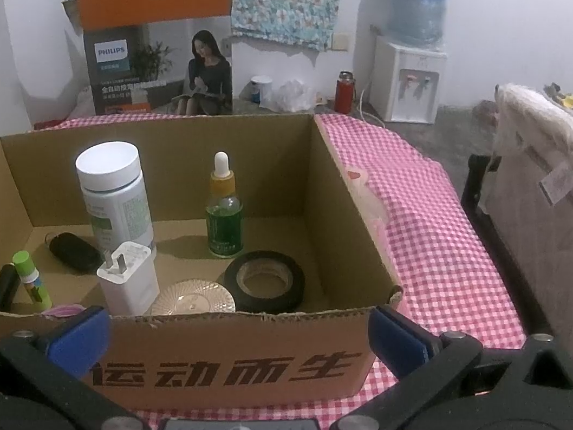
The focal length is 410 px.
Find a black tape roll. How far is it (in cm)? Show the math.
Location: (248, 265)
Edges: (223, 282), (304, 282)
Size in the image = 304 - 223 = 81 px
True size: about 6.7 cm
Distance from the camera = focal length * true size / size in the image = 410 * 6.7 / 81 = 33.9 cm
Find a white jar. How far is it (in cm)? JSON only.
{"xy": [109, 168], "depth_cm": 29.9}
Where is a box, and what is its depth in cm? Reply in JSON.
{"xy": [142, 6], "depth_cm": 99.8}
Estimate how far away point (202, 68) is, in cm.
114.2
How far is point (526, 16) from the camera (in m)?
1.46
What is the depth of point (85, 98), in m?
1.56
